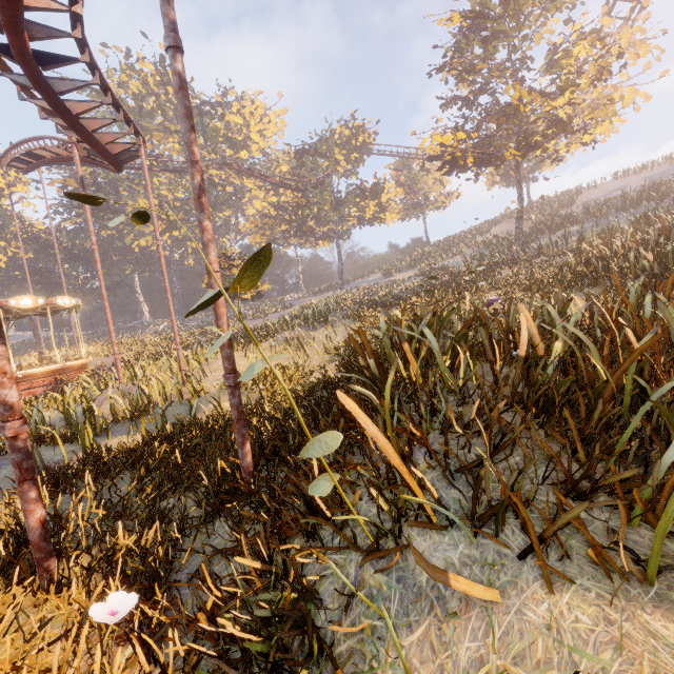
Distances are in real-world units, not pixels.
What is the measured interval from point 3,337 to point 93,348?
3444 cm

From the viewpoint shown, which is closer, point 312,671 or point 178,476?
point 312,671

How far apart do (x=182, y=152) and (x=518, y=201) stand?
4675 centimetres

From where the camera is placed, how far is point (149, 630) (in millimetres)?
2973

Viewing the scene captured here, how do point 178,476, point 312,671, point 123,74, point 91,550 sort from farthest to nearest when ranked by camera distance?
point 123,74 > point 178,476 > point 91,550 > point 312,671

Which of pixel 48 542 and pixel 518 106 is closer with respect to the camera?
pixel 48 542

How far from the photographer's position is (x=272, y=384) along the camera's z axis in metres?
11.9

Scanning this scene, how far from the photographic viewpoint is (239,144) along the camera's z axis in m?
47.3

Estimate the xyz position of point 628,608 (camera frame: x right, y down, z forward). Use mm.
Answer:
(1235, 1150, 1430)

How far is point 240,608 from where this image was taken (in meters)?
2.35

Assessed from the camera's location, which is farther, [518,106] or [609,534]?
[518,106]

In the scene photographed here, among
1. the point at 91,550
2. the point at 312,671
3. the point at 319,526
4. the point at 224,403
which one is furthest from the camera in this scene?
the point at 224,403

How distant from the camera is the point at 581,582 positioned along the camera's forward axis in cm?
154

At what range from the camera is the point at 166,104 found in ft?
171

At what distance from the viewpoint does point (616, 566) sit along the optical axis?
5.15 feet

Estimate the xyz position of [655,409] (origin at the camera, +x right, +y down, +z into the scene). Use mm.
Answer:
(2697, 611, 2854)

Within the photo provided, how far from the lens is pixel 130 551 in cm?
391

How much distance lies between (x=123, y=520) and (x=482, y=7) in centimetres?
2587

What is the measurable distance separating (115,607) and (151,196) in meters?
13.4

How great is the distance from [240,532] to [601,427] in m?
3.29

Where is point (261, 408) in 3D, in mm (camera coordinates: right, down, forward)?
(-1999, 1887, 8945)

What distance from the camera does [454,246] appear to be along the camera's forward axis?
42875 mm

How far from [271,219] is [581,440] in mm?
53791
